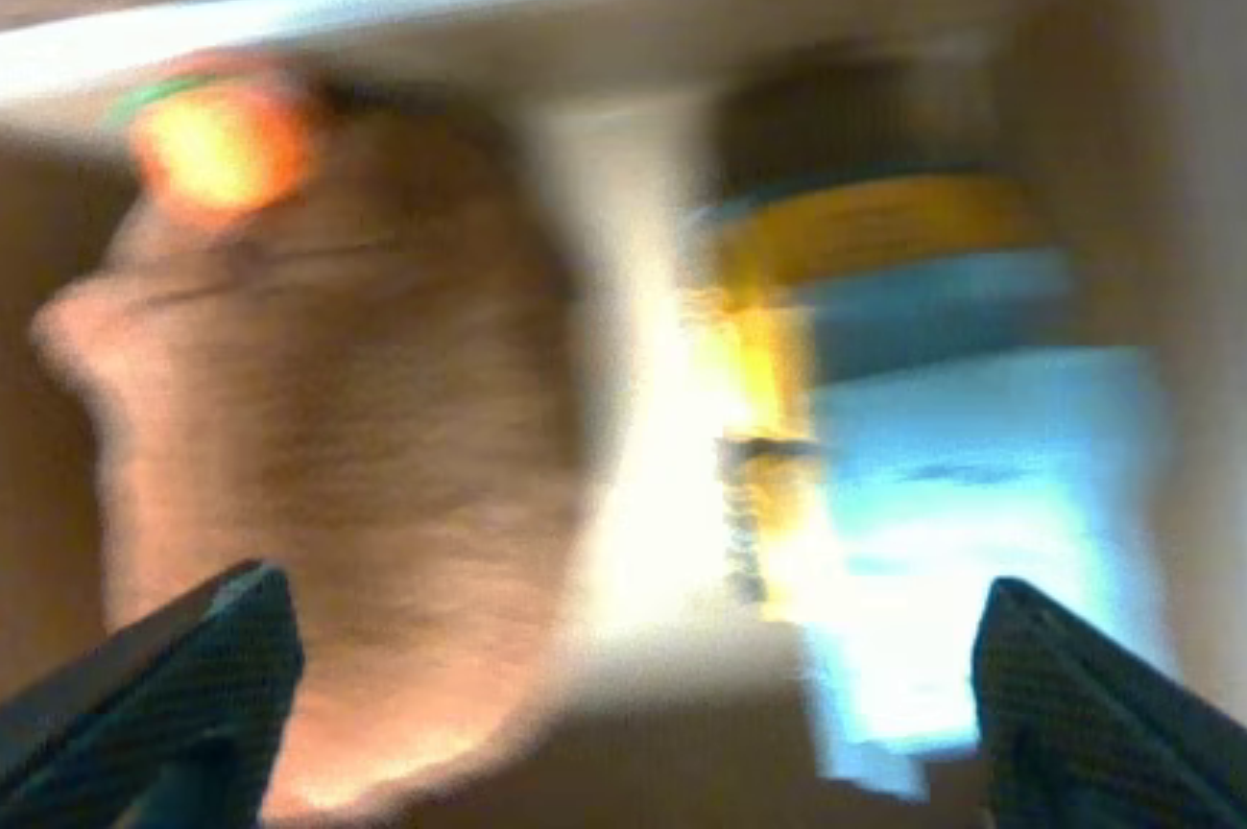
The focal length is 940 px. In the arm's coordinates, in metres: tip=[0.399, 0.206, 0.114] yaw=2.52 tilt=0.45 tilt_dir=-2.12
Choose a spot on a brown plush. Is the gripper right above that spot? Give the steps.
Brown plush: at (315, 352)
Going straight down, the gripper lands at: (644, 469)
Offset right in the image ≈ -0.042 m
Offset up in the image ≈ 0.029 m
Image right, in the arm's axes = (cos(yaw), sin(yaw)) = (cos(2.52), sin(2.52)) = (-0.813, 0.582)
Image up, in the arm's axes = (-sin(yaw), cos(yaw)) = (-0.582, -0.813)
Move = offset right × image right + offset up × image up = -0.042 × (-0.813, 0.582) + 0.029 × (-0.582, -0.813) = (0.017, -0.048) m
New position = tip + move = (0.399, 0.206) + (0.017, -0.048) = (0.416, 0.158) m
Length of the move = √(0.017² + (-0.048)²) = 0.051 m
Lined up (within 0.02 m)? 0.051 ≥ 0.02, so no
